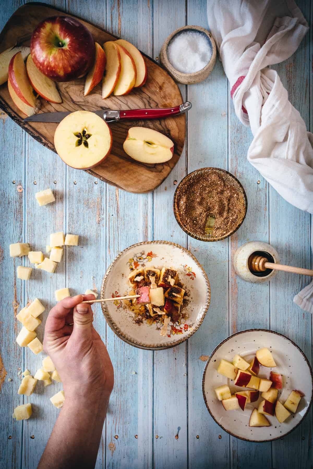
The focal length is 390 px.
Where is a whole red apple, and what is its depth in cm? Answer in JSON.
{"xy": [62, 48], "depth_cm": 47.5}
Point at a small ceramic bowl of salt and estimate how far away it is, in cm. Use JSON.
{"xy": [189, 54], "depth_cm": 52.4}
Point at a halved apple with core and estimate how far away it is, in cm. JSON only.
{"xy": [83, 140], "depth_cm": 49.2}
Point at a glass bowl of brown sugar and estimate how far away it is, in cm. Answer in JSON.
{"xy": [210, 204], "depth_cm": 52.8}
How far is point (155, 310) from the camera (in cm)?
50.4
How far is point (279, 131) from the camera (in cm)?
52.6
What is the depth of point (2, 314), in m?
0.548
